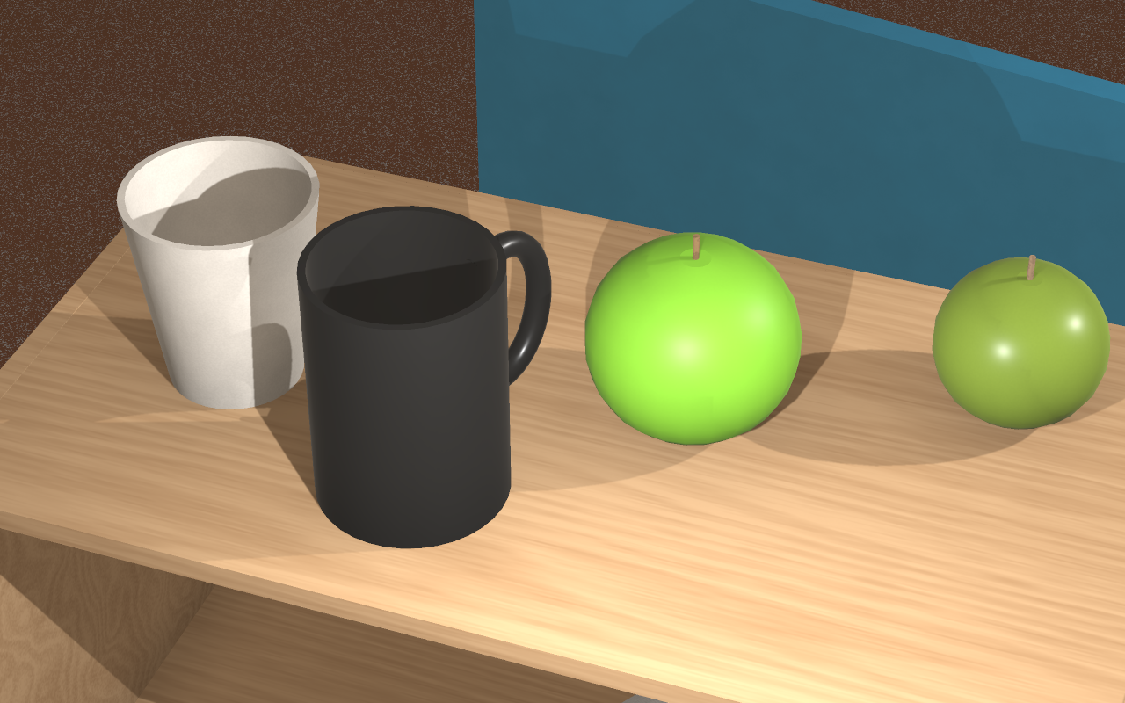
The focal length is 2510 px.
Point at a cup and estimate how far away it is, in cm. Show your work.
Pixel: (228, 289)
Opposite edges: (217, 136), (217, 408)
Apparent size = 408 - 136 = 272 px
Physical size ~ 10.7 cm
Depth = focal length * physical size / apparent size = 2510 * 10.7 / 272 = 98.7 cm
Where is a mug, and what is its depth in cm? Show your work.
Pixel: (414, 384)
Opposite edges: (418, 206), (446, 542)
Apparent size = sqrt((446 - 418)**2 + (542 - 206)**2) = 337 px
Physical size ~ 12.4 cm
Depth = focal length * physical size / apparent size = 2510 * 12.4 / 337 = 92.4 cm
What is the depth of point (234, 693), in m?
1.187
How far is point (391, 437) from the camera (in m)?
0.892
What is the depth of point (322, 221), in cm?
109.0
